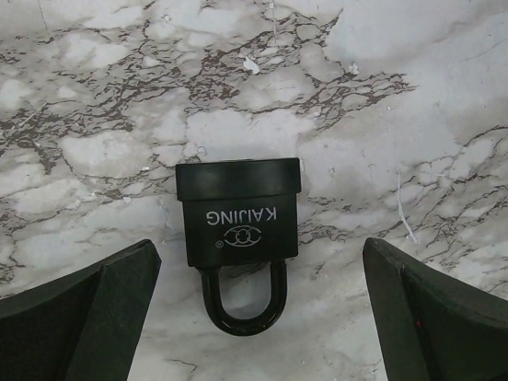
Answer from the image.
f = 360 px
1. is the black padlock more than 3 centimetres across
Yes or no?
Yes
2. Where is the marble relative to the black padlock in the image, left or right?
Right
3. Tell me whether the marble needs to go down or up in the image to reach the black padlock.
Down
